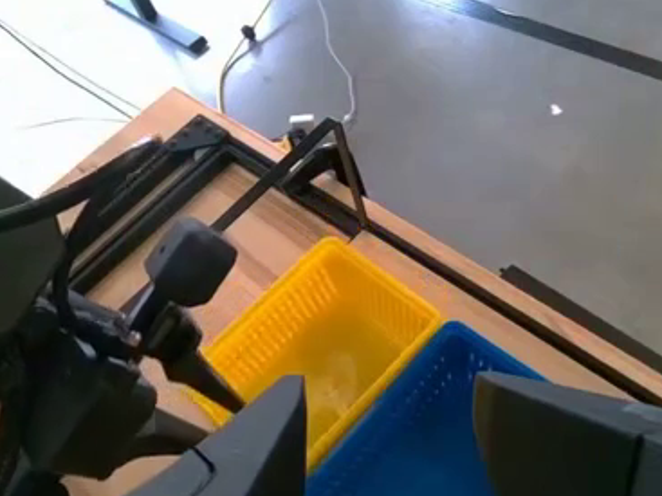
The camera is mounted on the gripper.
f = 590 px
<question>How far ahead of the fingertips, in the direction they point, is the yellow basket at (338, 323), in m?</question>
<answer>0.341 metres</answer>
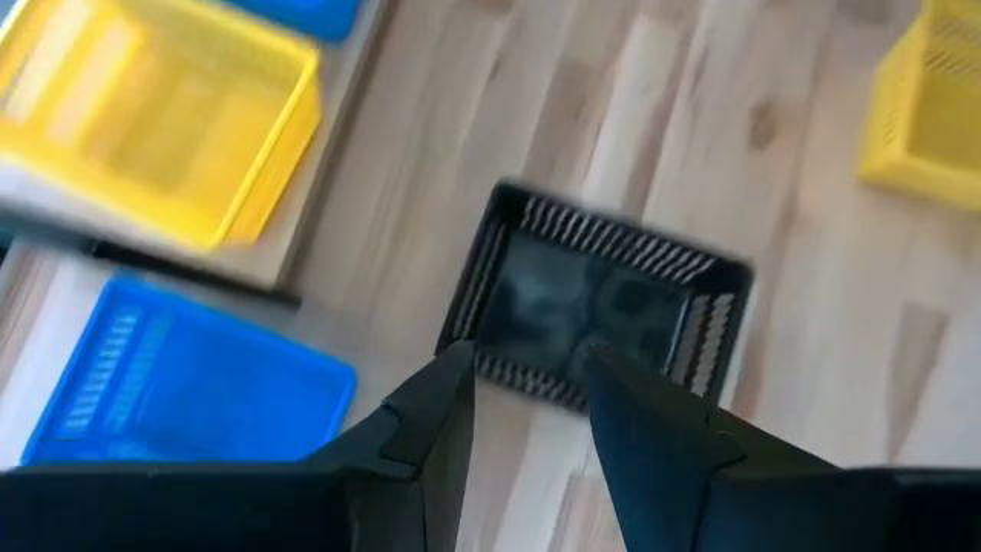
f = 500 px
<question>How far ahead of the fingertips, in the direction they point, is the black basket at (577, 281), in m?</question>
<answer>0.217 metres</answer>
